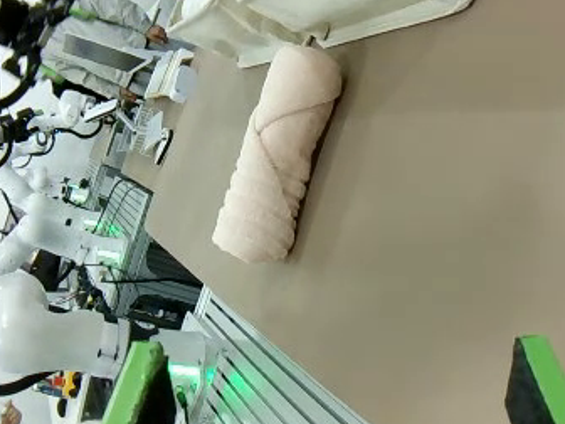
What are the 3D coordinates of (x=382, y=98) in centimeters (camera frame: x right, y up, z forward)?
(8.8, 10.1, 52.9)

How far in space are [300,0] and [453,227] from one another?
0.291m

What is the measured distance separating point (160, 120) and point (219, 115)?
156.4cm

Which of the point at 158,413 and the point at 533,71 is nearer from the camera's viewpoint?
the point at 158,413

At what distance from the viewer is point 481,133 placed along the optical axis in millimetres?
396

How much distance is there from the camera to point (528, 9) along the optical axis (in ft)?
1.271

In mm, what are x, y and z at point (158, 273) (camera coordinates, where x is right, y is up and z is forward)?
(-444, -219, 2150)

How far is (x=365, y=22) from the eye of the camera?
22.36 inches

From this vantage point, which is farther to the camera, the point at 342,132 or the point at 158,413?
the point at 342,132

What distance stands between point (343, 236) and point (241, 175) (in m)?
0.127

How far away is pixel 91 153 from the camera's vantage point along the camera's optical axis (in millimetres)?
4636

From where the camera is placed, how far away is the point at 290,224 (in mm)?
582

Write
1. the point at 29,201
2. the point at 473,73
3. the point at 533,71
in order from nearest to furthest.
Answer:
the point at 533,71
the point at 473,73
the point at 29,201

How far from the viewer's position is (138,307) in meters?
2.109

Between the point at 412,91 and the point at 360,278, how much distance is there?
15.9 centimetres

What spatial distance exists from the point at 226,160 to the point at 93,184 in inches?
142.86

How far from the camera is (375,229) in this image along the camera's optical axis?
47.6 centimetres

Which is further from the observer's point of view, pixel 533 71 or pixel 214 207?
pixel 214 207

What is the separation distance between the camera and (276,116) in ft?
1.881

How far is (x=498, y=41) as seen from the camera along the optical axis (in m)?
0.406

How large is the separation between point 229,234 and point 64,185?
12.731 feet

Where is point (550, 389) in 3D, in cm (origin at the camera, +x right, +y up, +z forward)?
(5.5, -3.7, 11.4)

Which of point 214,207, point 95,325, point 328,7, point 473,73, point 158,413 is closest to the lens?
point 158,413
